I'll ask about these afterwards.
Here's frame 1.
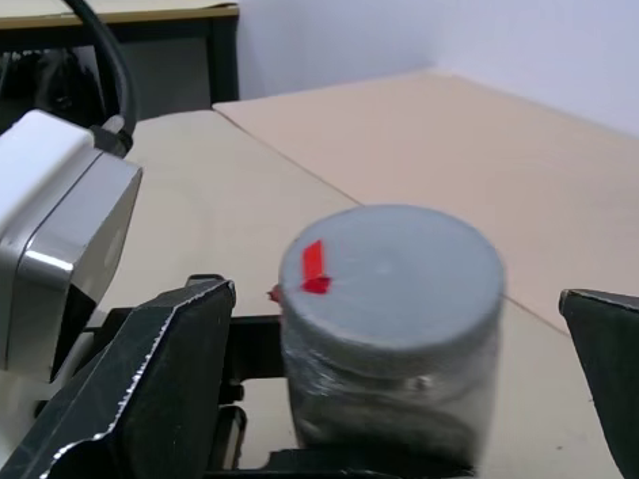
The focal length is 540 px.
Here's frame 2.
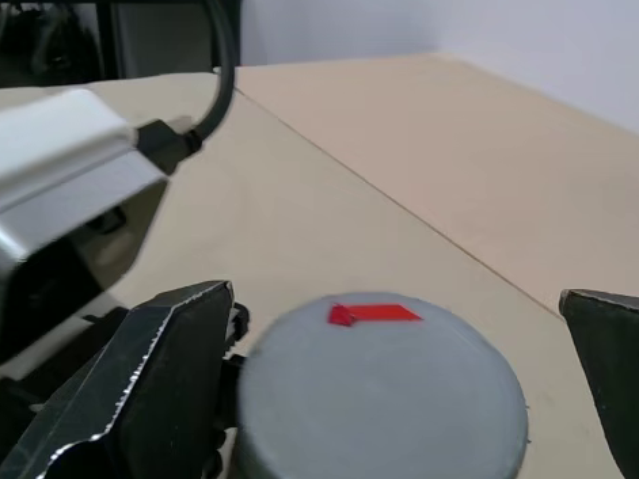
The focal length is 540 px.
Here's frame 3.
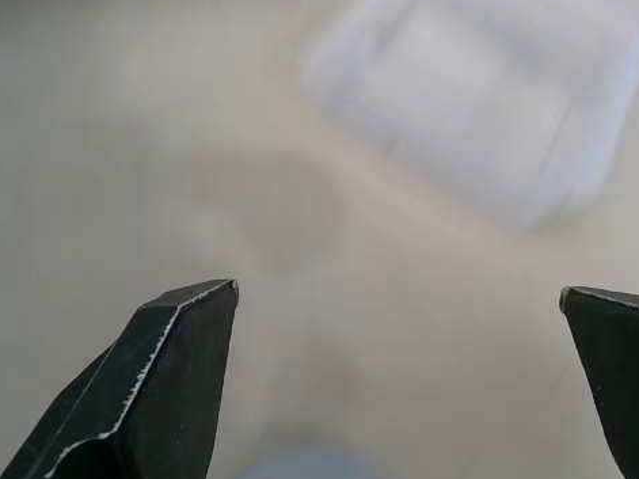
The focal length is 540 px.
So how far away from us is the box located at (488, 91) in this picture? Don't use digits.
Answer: twenty-four centimetres
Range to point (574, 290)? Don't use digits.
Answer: ten centimetres
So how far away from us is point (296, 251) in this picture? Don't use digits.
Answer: eighteen centimetres
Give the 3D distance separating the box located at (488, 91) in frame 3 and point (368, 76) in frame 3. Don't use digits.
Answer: six centimetres
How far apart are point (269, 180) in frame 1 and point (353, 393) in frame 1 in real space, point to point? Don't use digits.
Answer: thirty-eight centimetres
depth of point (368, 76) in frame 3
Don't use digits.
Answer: twenty-three centimetres
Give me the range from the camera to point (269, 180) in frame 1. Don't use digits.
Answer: forty-eight centimetres
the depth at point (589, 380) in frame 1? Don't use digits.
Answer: nine centimetres
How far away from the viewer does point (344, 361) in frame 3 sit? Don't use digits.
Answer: seventeen centimetres
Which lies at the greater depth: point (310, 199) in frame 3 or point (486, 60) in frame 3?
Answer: point (486, 60) in frame 3
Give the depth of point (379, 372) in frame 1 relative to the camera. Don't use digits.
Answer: eleven centimetres
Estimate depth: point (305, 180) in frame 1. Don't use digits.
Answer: forty-nine centimetres
